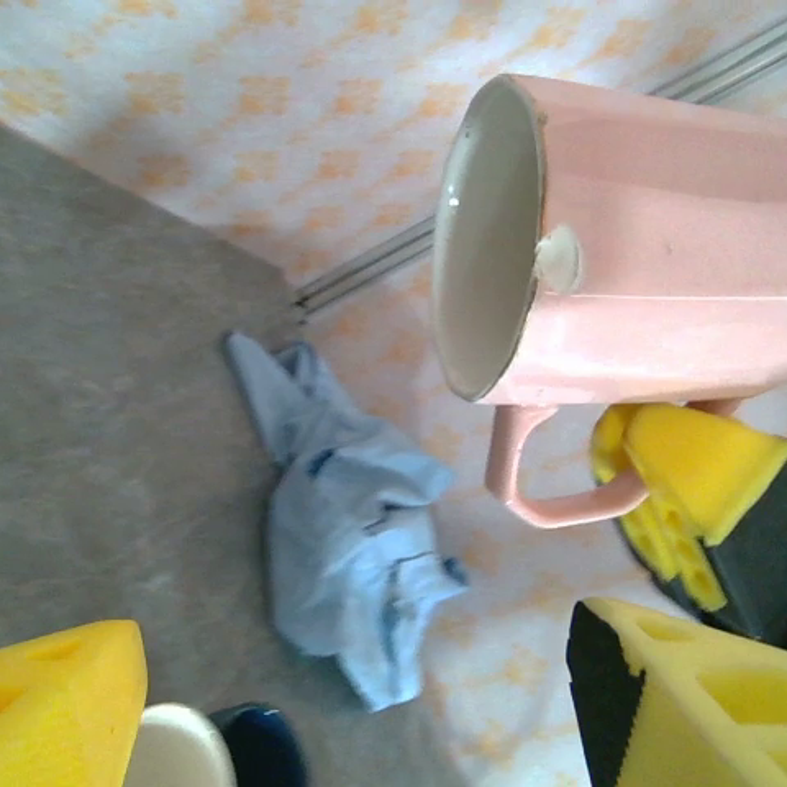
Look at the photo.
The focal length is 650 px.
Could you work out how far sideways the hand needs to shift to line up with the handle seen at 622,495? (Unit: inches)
Right 3 in.
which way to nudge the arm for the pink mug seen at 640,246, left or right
Right.
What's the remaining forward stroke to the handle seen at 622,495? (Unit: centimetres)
9 cm.
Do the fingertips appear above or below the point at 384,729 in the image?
Above.
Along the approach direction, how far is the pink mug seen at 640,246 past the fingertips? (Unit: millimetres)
71 mm.
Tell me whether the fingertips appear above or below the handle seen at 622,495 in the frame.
Below.
